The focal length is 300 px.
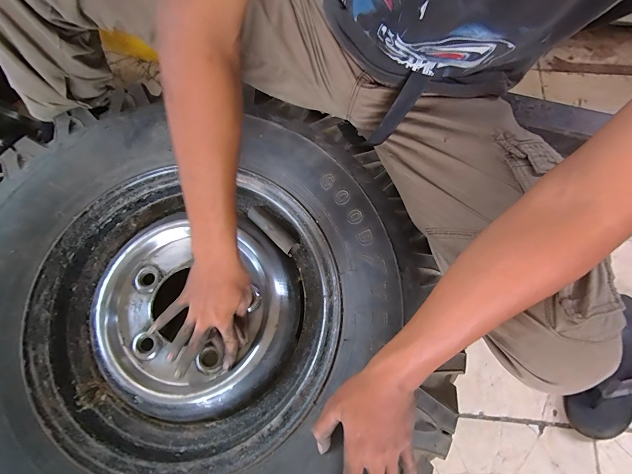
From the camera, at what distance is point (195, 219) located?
346 millimetres

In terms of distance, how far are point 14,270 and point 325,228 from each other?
444 millimetres

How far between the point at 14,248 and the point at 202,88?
385mm

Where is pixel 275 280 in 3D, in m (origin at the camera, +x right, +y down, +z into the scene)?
(-0.062, 0.066, 0.454)

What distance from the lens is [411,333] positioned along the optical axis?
31.5 centimetres

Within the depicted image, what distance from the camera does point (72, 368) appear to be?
1.424ft

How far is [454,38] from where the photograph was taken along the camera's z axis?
244 millimetres

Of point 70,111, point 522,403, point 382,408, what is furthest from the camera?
point 522,403

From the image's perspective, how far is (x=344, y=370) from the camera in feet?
1.273

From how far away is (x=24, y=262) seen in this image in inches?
16.80

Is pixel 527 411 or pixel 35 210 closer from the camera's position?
pixel 35 210

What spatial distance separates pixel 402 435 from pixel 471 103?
40.3 cm

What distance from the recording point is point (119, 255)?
459 millimetres

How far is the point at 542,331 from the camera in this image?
0.286 m

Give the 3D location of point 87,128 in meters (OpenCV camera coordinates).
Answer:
(-0.361, -0.171, 0.472)

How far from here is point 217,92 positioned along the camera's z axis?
0.931 ft

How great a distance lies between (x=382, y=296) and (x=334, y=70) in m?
0.311

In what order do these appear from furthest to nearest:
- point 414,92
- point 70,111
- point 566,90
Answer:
point 566,90, point 70,111, point 414,92

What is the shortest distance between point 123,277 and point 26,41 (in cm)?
32.1

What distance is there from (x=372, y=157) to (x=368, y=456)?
0.390 metres

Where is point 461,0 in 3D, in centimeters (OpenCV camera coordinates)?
(10.1, -16.3, 20.7)

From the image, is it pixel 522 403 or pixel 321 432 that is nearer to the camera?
pixel 321 432

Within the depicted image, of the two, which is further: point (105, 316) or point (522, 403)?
point (522, 403)
